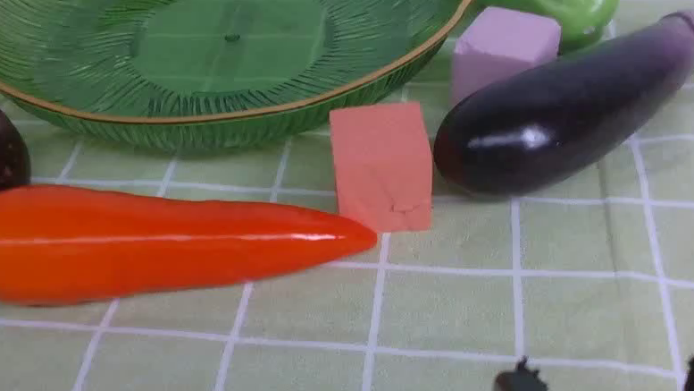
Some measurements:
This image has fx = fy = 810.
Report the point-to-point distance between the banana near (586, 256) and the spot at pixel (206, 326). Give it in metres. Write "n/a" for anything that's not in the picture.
n/a
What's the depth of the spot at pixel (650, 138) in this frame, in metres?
about 0.346 meters
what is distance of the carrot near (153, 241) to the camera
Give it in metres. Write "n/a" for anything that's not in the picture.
about 0.280 meters
